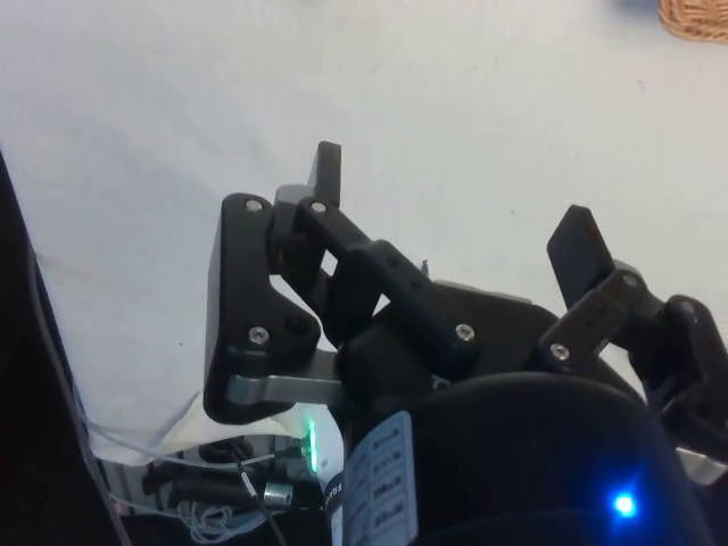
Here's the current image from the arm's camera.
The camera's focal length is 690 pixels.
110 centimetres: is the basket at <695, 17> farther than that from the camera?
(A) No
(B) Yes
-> (A)
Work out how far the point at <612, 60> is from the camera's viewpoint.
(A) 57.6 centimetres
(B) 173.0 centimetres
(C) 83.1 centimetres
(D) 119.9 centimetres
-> (A)
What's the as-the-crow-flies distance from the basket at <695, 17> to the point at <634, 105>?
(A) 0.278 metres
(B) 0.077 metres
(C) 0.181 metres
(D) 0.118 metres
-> (D)
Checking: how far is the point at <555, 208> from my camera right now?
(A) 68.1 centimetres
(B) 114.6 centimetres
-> (A)
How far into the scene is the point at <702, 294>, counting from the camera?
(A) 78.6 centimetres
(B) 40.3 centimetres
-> (A)
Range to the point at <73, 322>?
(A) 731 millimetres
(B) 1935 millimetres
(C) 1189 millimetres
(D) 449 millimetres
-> (A)
